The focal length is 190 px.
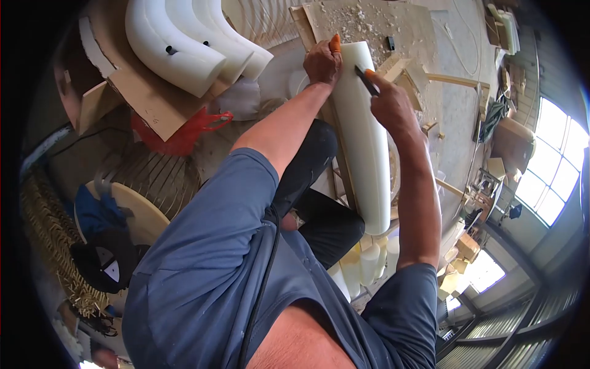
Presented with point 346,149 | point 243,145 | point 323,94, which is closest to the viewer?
point 243,145

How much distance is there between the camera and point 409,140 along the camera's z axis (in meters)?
0.258

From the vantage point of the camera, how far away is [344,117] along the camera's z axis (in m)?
0.445

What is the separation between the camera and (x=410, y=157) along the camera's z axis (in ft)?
0.863

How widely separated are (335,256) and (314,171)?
1.096 ft

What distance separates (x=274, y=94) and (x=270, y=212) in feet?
1.870

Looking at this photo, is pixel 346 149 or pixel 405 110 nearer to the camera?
pixel 405 110

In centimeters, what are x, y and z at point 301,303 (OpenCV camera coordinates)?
(-1.0, 14.4, 20.8)

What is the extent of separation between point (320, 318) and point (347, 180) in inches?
18.58

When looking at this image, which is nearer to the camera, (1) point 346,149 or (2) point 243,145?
(2) point 243,145

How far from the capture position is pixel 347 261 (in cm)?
115.9

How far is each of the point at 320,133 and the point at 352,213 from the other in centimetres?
36.9

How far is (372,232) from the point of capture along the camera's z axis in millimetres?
722

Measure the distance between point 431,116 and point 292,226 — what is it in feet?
2.477

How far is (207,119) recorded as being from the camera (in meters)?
0.500

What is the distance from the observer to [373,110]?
0.293m

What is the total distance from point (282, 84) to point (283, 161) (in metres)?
0.587

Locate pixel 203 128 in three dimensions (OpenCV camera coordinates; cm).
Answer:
(-35.4, -20.7, 53.3)

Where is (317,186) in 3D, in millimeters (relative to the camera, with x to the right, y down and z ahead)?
(47, -26, 1061)

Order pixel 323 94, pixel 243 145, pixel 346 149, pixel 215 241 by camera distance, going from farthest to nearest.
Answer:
pixel 346 149 > pixel 323 94 > pixel 243 145 > pixel 215 241

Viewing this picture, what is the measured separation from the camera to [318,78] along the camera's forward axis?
34.0 cm

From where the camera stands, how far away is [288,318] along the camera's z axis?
0.171m
